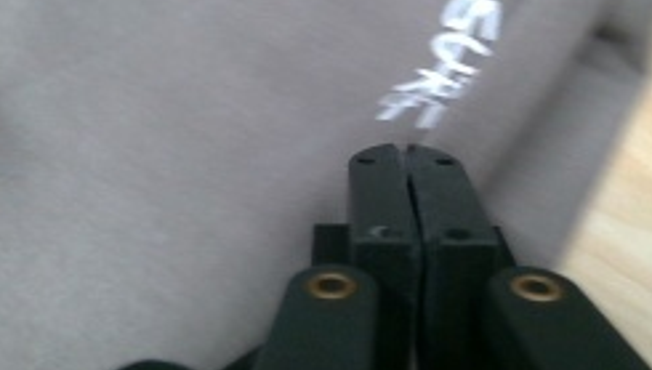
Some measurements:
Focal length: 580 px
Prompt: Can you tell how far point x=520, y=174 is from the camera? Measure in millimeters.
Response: 112 mm

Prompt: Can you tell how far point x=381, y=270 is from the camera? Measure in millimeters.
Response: 77 mm

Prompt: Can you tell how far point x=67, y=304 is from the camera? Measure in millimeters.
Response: 103 mm

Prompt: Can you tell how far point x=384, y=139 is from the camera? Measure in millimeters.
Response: 119 mm

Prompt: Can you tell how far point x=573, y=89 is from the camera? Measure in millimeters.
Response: 125 mm

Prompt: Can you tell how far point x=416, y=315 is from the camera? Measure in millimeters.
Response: 78 mm

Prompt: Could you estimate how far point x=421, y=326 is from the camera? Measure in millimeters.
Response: 78 mm

